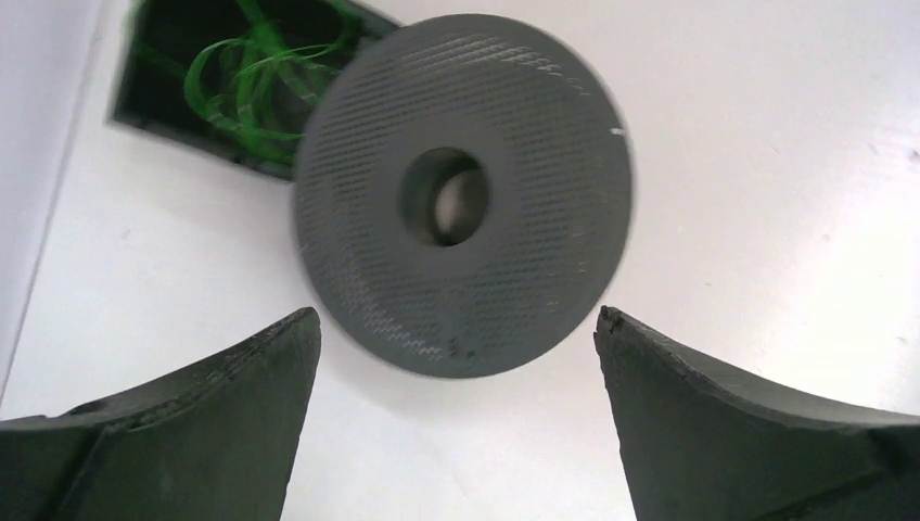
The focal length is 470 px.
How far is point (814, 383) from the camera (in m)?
0.26
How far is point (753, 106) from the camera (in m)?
0.27
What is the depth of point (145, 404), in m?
0.07
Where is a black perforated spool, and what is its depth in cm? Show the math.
Position in the image: (471, 87)
Edge pixels: (296, 196), (629, 196)
Span in pixels = 629 − 296 = 333 px
Real span ≈ 19.2 cm
Distance from the camera = focal length × real span ÷ span in pixels = 470 × 19.2 ÷ 333 = 27.1 cm
